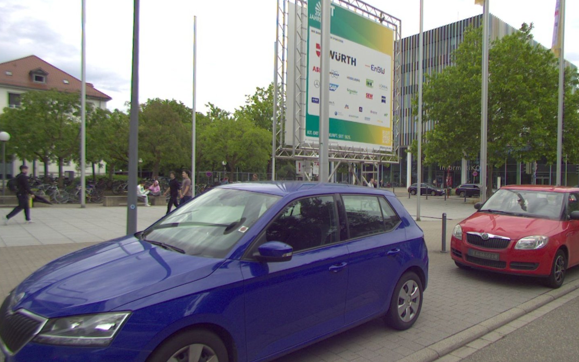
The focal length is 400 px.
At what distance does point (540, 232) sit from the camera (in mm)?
5740

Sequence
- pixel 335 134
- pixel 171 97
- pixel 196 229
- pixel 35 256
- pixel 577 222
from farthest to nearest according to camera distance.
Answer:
pixel 171 97
pixel 335 134
pixel 35 256
pixel 577 222
pixel 196 229

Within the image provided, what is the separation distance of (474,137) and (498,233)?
24.5 metres

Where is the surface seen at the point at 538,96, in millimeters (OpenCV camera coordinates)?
(17600, -5764, 27761)

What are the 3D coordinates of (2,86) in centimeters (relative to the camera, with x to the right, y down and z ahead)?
(-3275, -1037, 4791)

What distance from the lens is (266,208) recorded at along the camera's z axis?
3109 mm

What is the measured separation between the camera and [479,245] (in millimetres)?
6061

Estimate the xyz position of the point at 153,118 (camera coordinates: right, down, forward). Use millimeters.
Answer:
(-8422, -3761, 25674)

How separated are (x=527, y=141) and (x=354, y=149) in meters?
17.7

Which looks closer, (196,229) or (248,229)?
(196,229)

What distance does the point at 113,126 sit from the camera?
90.0 feet

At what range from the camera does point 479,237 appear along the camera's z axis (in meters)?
6.10

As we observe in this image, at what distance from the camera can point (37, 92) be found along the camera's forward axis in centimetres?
2221

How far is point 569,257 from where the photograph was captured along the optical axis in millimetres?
6070

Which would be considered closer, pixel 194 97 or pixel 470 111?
pixel 194 97

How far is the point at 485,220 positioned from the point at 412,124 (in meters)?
72.0

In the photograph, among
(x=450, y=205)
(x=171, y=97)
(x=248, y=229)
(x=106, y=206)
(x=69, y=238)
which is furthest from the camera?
(x=171, y=97)

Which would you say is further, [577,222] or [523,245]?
[577,222]

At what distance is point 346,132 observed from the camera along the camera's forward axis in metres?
9.02

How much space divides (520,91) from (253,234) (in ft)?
81.2

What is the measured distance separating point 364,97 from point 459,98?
19122 mm

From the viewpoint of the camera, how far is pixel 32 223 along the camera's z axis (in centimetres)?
1227

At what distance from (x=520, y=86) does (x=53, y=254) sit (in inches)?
976
